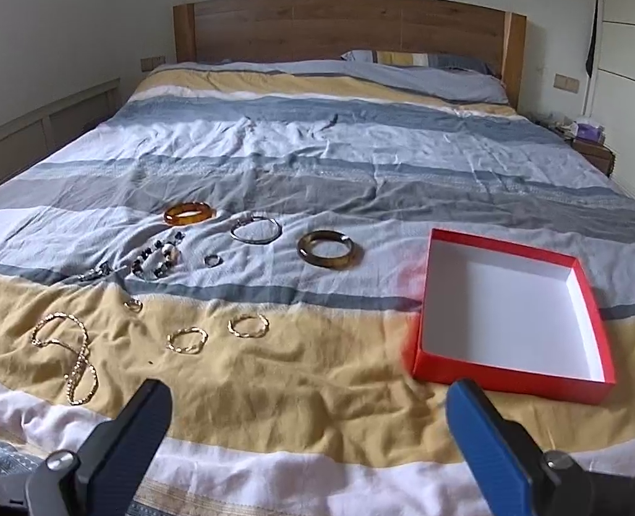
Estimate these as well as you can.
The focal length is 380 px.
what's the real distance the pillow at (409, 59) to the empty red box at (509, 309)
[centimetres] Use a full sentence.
A straight line from the pillow at (409, 59) to the empty red box at (509, 309) would be 161.9 cm long.
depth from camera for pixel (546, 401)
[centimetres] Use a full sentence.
From where the picture was taken, pixel (546, 401) is about 28.0 cm away.
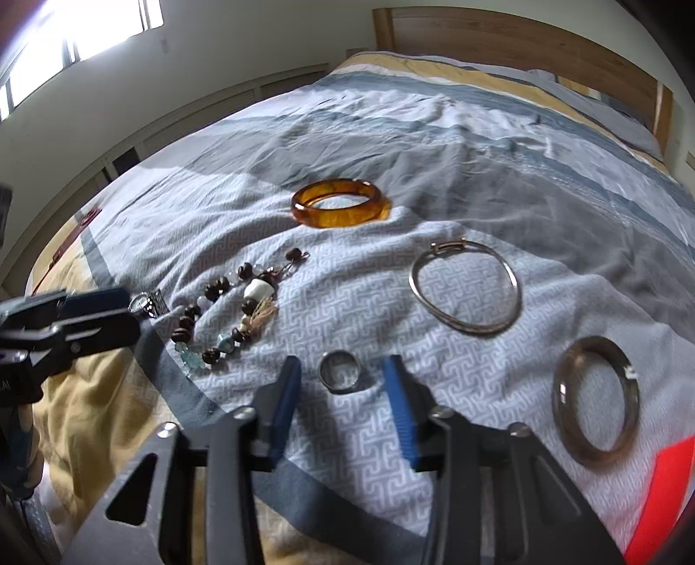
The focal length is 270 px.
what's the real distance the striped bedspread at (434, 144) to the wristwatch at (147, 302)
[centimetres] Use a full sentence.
A straight line from the striped bedspread at (434, 144) to the wristwatch at (147, 302) would be 34.1 cm long.
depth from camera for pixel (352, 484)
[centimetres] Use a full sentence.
From where the picture was taken, pixel (352, 484) is about 8.5 cm away.
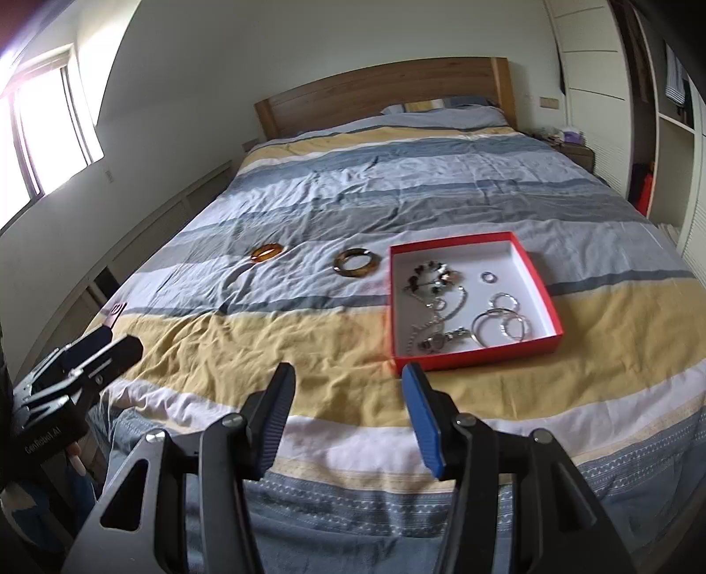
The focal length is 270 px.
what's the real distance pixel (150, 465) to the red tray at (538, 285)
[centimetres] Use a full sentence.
A straight line from pixel (150, 465) to the red tray at (538, 285) would be 39.3 cm long.
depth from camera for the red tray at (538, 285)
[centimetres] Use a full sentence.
From where the picture was taken, the red tray at (538, 285) is about 29.3 cm away.
